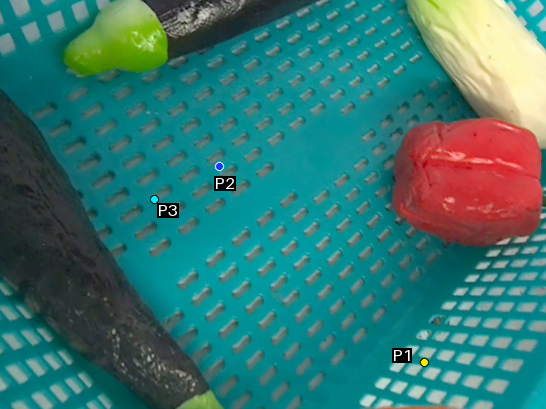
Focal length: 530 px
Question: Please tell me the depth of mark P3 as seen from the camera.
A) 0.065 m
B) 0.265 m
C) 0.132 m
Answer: B) 0.265 m

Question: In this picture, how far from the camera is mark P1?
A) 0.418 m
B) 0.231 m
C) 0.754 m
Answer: B) 0.231 m

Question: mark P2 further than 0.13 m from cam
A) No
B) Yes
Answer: B) Yes

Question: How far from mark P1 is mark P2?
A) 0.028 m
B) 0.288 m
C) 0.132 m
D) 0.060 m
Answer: C) 0.132 m

